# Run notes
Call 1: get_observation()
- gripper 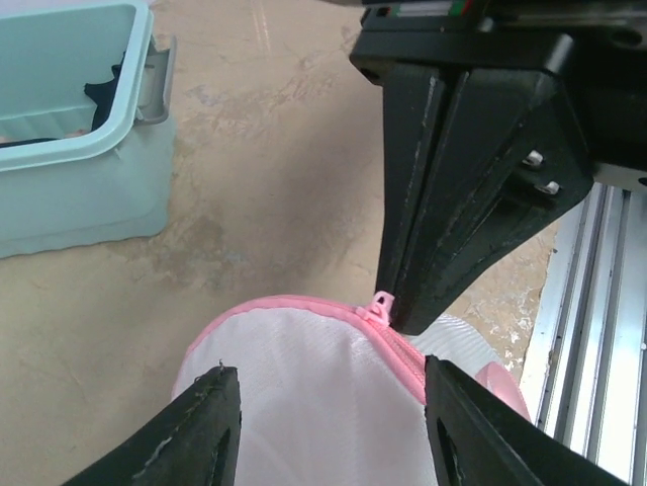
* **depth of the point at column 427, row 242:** 0.113 meters
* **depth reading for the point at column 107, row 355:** 0.338 meters
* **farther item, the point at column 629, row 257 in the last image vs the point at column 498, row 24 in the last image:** the point at column 629, row 257 in the last image
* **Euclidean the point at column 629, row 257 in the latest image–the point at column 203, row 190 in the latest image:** 0.430 meters
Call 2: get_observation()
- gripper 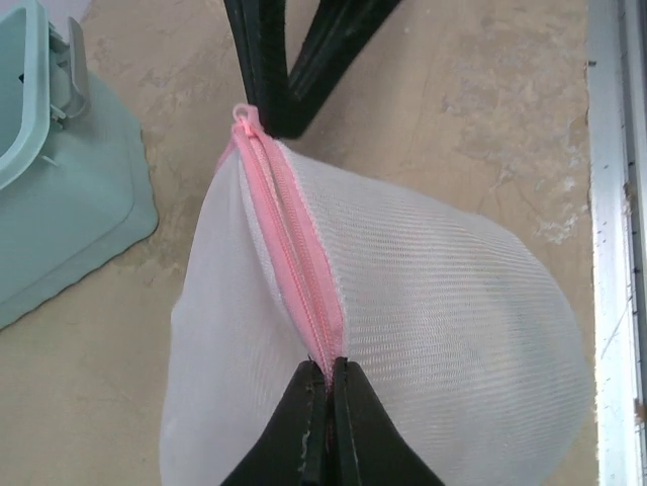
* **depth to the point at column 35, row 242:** 0.315 meters
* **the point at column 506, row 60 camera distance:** 0.309 meters
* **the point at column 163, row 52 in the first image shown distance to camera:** 0.369 meters
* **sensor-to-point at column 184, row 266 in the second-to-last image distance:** 0.383 meters
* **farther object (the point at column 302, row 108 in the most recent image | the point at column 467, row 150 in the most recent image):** the point at column 467, row 150 in the most recent image
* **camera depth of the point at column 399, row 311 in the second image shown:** 0.111 meters
